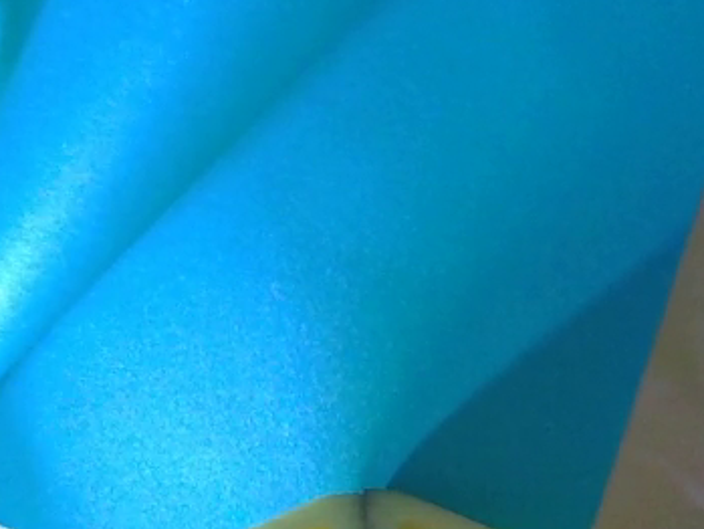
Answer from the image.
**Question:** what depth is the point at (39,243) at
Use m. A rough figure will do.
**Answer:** about 0.10m

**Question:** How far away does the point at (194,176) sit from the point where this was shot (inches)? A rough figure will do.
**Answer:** about 3in

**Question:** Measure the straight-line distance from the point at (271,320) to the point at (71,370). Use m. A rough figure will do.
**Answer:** about 0.03m

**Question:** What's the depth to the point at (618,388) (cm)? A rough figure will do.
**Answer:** about 8cm

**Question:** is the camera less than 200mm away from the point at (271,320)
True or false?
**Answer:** true

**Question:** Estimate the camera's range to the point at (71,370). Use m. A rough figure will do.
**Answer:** about 0.11m

